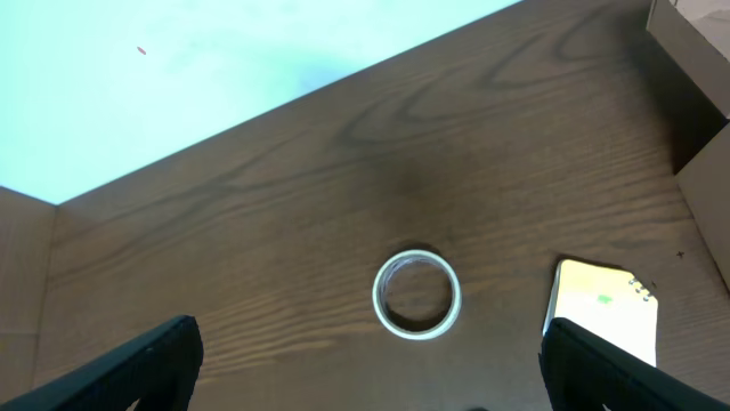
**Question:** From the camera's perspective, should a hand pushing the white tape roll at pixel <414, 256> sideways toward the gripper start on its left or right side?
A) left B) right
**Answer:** B

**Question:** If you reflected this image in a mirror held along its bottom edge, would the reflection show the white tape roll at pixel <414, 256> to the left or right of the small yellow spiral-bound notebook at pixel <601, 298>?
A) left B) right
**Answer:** A

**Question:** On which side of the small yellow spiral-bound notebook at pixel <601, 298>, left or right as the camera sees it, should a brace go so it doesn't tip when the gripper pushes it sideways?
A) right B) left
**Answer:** A

